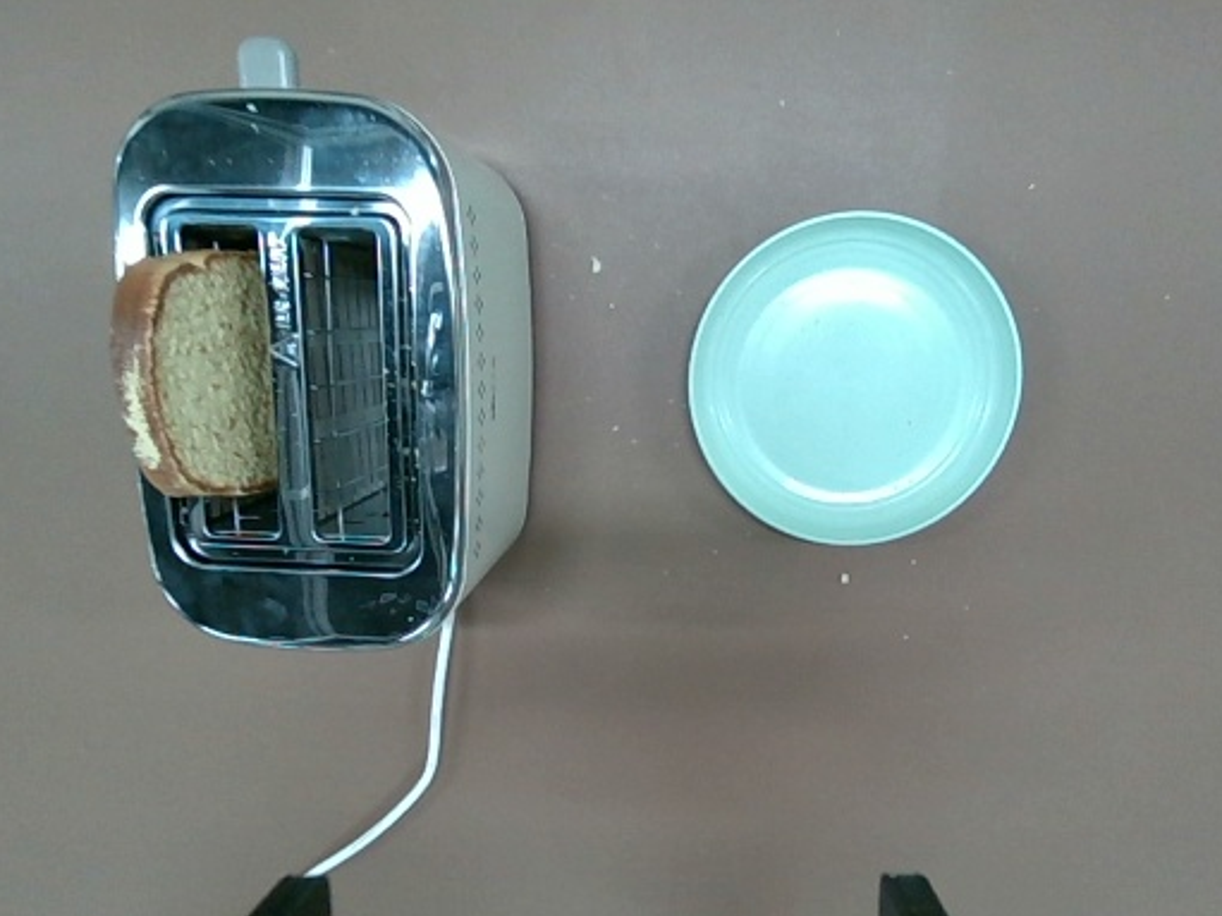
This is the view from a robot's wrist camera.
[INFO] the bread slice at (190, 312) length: 0.099 m.
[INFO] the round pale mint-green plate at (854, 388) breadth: 0.199 m.
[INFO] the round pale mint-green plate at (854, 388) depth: 0.574 m.
